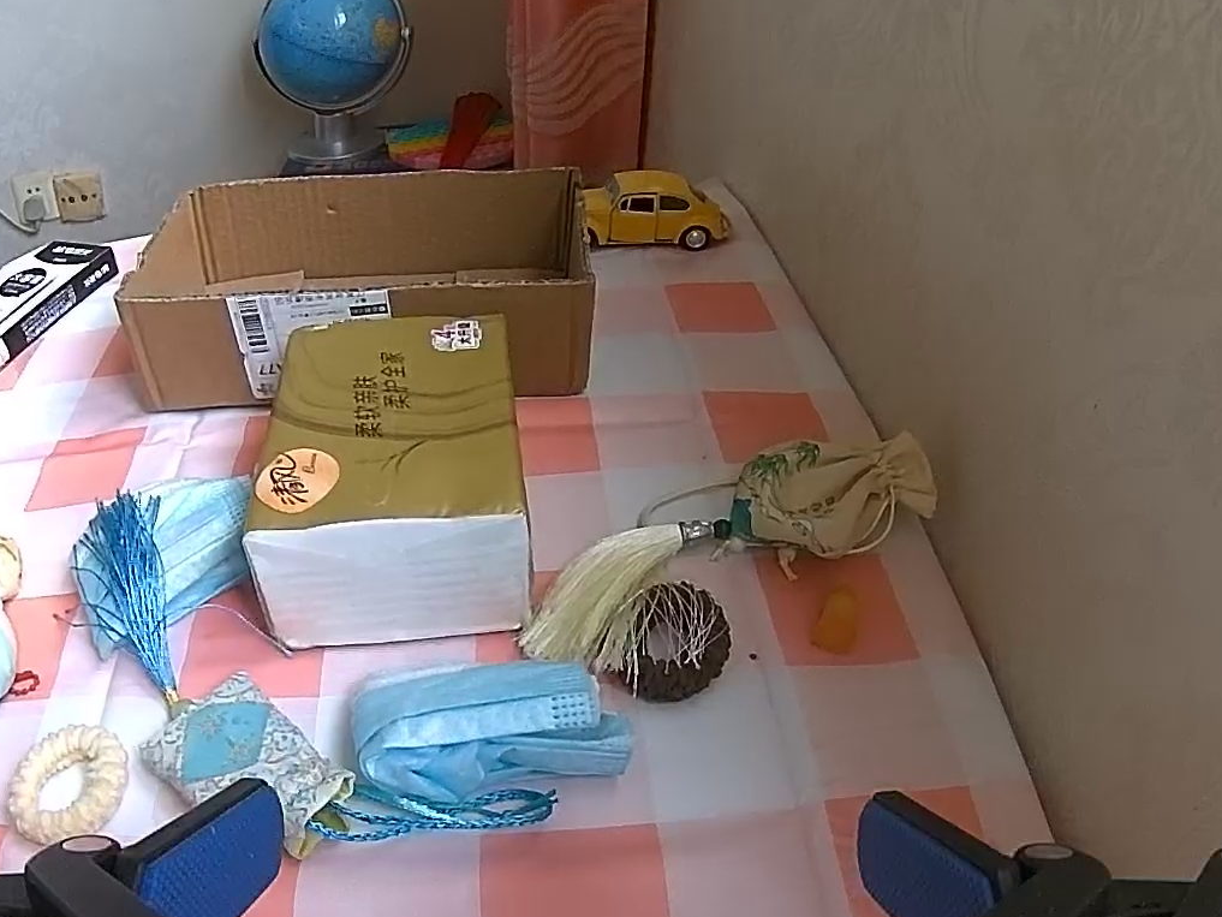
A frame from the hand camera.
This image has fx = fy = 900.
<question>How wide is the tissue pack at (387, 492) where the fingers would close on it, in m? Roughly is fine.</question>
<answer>0.09 m</answer>
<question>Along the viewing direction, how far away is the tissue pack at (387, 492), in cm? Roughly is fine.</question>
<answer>29 cm</answer>
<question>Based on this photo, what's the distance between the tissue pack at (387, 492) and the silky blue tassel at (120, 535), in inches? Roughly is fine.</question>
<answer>5 in</answer>
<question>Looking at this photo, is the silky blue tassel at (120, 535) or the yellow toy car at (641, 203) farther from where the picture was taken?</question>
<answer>the yellow toy car</answer>
